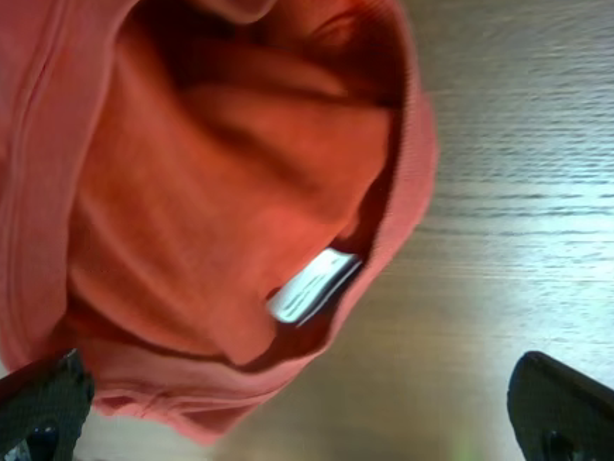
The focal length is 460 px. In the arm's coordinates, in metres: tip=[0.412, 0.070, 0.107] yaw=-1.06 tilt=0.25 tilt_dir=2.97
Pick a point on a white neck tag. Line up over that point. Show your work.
White neck tag: pixel (300, 298)
Going straight down, the gripper lands at: (330, 209)
Gap right in the picture ≈ -0.008 m
Gap up in the picture ≈ -0.035 m
Picture right, in the arm's axes = (cos(yaw), sin(yaw)) = (cos(-1.06), sin(-1.06)) = (0.489, -0.872)
Picture up, in the arm's axes = (-sin(yaw), cos(yaw)) = (0.872, 0.489)
Move = gap right · picture right + gap up · picture up = -0.008 · (0.489, -0.872) + (-0.035) · (0.872, 0.489) = (-0.034, -0.010) m
Target = tip + move = (0.412, 0.070) + (-0.034, -0.010) = (0.378, 0.060) m
Distance to move = √((-0.034)² + (-0.010)²) = 0.035 m
Lined up before the move (within 0.02 m)? 0.035 ≥ 0.02, so no
